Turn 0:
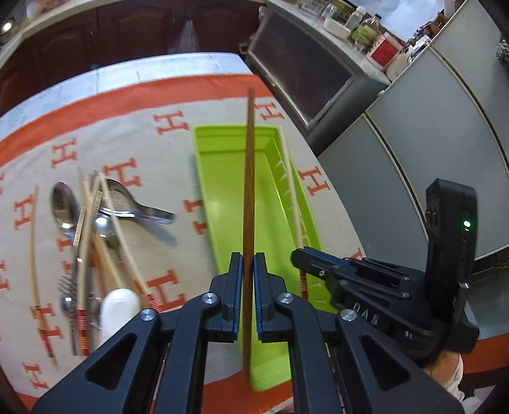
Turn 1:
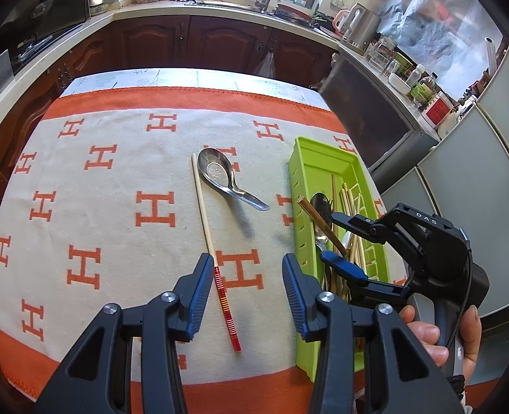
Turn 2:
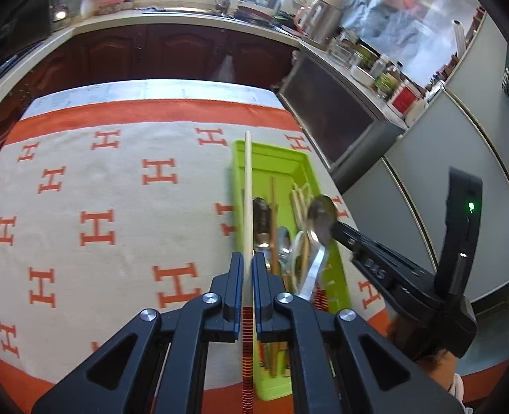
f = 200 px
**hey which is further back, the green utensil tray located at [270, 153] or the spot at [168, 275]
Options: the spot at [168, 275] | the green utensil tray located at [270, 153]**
the green utensil tray located at [270, 153]

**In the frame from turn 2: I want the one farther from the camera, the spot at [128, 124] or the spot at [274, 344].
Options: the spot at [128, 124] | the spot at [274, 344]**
the spot at [128, 124]

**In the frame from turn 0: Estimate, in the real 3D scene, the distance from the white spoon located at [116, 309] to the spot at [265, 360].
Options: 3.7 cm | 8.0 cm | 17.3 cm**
17.3 cm

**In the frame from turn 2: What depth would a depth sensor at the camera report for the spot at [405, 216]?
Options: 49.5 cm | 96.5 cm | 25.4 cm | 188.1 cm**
49.5 cm

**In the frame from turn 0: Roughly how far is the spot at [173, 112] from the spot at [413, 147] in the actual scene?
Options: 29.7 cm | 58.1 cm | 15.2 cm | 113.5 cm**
58.1 cm

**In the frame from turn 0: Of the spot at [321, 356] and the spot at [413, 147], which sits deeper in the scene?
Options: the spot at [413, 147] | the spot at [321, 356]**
the spot at [413, 147]

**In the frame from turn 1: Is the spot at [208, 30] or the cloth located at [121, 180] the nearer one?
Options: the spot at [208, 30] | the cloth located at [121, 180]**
the cloth located at [121, 180]

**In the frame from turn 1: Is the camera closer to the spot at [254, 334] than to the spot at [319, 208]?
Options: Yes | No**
Yes

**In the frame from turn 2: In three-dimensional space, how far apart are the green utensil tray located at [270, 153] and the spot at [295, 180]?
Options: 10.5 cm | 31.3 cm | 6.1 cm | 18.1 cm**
6.1 cm

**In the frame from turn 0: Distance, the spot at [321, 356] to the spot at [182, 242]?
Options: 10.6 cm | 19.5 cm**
19.5 cm

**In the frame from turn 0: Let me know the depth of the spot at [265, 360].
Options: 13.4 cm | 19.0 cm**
19.0 cm

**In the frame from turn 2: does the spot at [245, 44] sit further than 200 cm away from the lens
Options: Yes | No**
No

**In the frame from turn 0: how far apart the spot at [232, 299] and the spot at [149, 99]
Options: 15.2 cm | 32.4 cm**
32.4 cm

